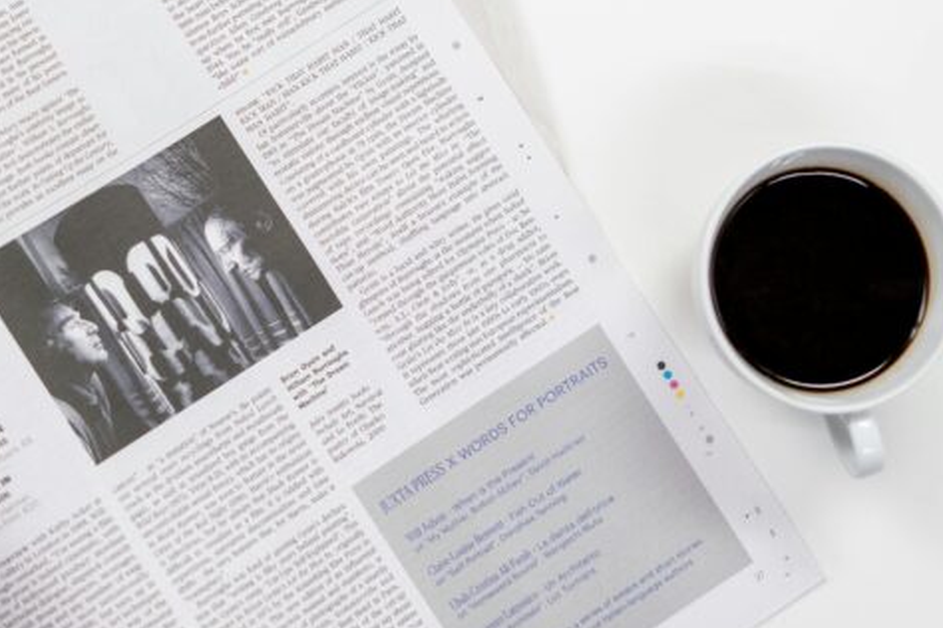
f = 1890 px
How far from the camera would you say the coffee cup is?
0.654 m
Depth to the white ceramic mug, please.
0.648 m
I need the actual distance from the white ceramic mug located at [920, 346] to the coffee cup located at [830, 289], not the on-screen one.
0.035 m
